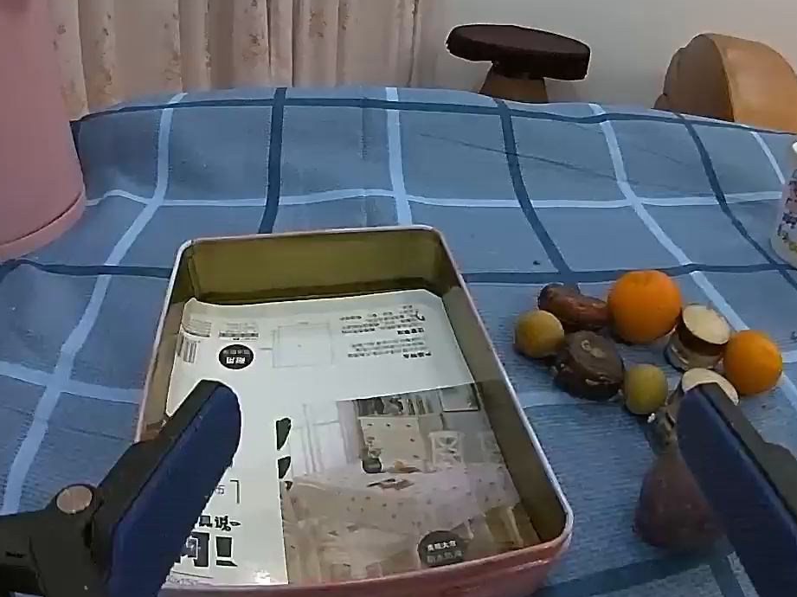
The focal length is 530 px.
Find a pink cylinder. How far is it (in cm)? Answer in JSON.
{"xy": [39, 182], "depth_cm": 30.5}
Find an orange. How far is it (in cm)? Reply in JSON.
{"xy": [645, 299], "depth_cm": 29.0}
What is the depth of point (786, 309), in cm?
34.3
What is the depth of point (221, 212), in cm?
38.7
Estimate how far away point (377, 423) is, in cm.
23.5
